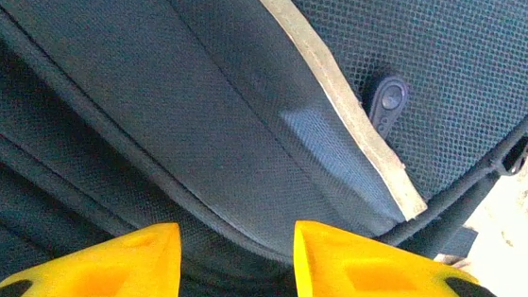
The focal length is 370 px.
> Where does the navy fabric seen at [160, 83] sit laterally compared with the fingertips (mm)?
About 20 mm left, I think.
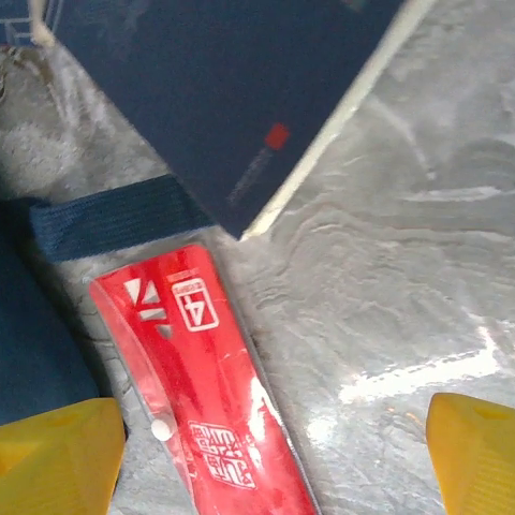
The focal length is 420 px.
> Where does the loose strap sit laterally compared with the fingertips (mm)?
About 63 mm left, I think.
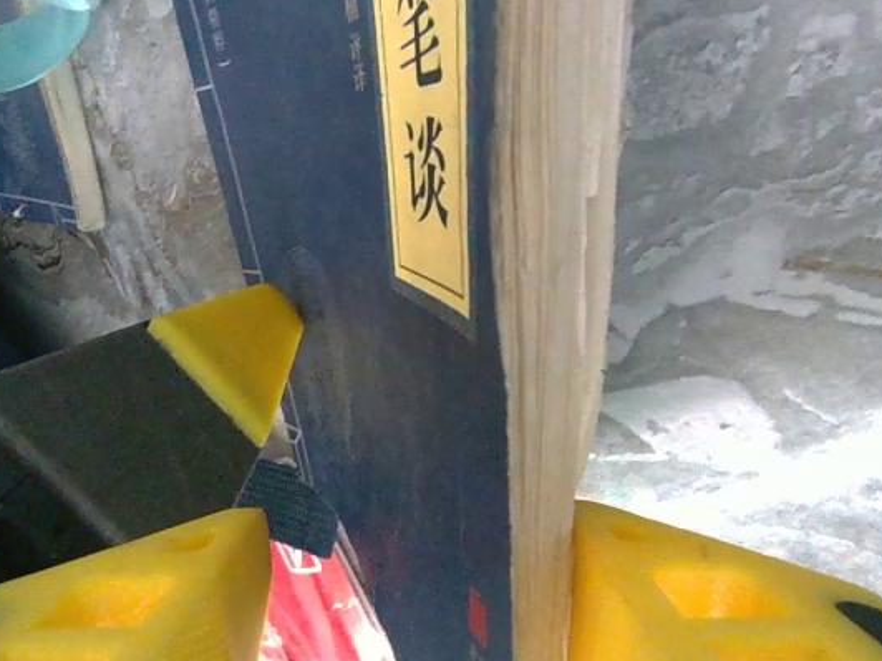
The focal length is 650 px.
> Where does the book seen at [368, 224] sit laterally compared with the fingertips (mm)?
About 7 mm left, I think.
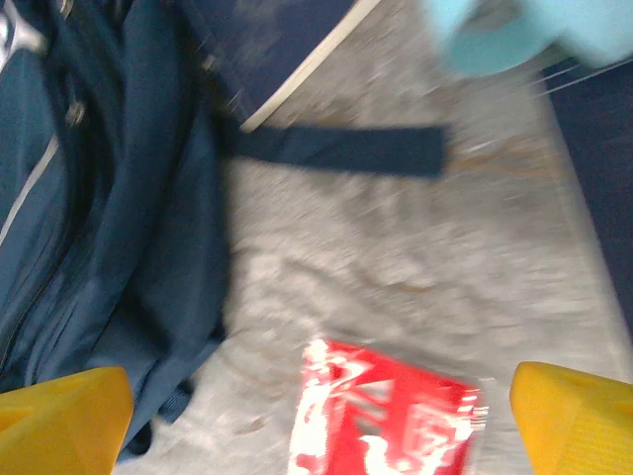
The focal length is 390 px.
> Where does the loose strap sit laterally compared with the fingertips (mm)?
About 10 mm right, I think.
